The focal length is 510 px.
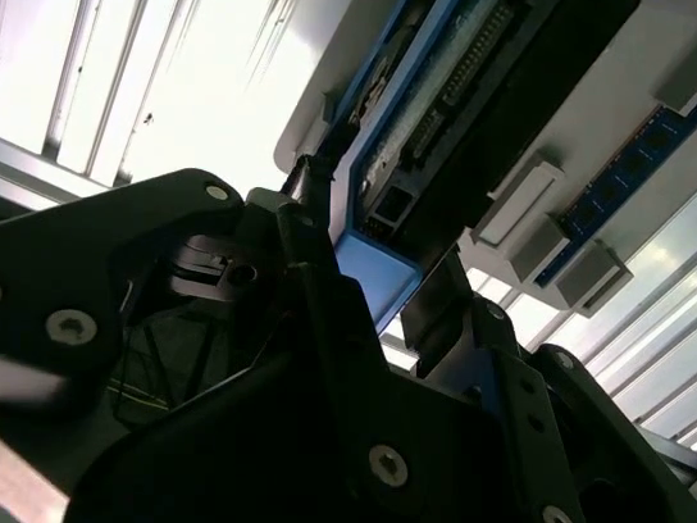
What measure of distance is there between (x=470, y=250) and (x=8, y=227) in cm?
25.0

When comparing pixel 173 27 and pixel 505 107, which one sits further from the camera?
pixel 173 27

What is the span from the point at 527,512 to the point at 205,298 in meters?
0.070

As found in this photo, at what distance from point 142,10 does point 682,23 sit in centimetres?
24.7

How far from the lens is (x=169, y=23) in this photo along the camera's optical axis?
0.233m

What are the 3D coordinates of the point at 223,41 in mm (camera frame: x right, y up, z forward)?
(-60, 105, 238)

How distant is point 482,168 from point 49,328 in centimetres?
8.5

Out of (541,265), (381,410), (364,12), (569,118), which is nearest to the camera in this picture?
(381,410)

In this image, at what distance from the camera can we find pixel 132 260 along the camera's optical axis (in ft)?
0.273

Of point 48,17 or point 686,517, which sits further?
point 48,17

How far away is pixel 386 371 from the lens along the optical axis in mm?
79

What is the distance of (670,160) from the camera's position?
26.5 cm

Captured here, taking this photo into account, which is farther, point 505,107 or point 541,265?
point 541,265

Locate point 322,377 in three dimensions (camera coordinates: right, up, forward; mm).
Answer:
(-4, -16, 73)

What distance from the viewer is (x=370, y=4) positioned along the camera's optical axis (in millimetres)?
226

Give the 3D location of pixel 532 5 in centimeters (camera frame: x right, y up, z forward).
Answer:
(3.4, 4.7, 9.2)

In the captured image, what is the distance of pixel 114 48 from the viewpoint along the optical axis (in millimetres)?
239

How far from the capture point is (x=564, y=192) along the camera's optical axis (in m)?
0.275

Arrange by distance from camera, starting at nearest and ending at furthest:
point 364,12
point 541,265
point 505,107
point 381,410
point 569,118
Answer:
point 381,410, point 505,107, point 364,12, point 569,118, point 541,265

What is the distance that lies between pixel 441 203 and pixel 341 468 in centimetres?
6.7

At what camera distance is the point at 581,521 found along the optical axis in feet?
0.234

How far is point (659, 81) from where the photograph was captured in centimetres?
24.1

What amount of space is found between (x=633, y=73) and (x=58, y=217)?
10.06 inches
